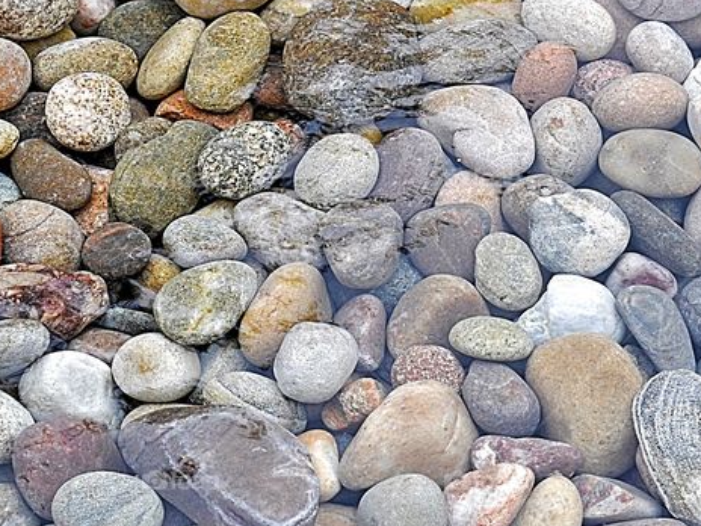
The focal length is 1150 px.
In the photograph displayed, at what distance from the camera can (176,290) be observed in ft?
7.79

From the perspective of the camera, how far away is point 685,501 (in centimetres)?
203

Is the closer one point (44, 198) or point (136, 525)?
point (136, 525)

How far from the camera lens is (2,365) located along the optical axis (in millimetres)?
2309

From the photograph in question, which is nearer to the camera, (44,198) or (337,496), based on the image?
(337,496)

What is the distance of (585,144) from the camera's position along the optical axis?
2.53 meters

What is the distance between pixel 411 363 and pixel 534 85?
76cm

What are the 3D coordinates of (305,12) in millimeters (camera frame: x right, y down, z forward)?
(-106, -599, 2761)

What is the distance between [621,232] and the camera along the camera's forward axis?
238cm

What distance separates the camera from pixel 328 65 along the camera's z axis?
264 centimetres

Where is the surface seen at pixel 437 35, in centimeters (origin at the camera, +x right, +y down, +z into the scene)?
(21, -54, 273)

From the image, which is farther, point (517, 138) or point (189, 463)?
point (517, 138)

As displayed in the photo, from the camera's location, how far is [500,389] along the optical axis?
2.19 m

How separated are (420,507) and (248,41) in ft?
3.88

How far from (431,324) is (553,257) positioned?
302 mm

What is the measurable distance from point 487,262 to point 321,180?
409mm

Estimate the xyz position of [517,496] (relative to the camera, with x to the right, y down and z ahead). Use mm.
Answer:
(300, 418, 2072)

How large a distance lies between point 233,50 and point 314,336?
0.77 metres

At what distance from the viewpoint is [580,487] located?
2.10 meters

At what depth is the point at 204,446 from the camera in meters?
2.15

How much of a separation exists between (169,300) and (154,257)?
0.14 m
